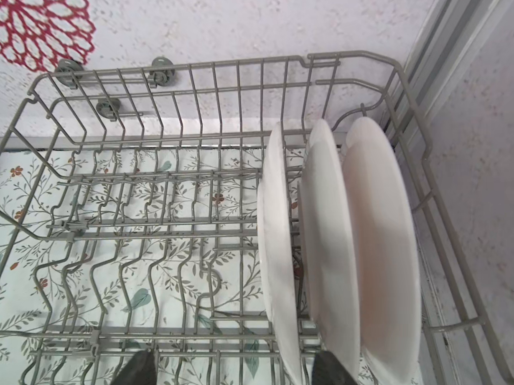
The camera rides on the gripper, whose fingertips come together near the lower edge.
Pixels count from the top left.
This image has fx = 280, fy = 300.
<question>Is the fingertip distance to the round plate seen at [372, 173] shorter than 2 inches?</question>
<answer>no</answer>
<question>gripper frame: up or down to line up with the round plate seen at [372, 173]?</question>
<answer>up</answer>
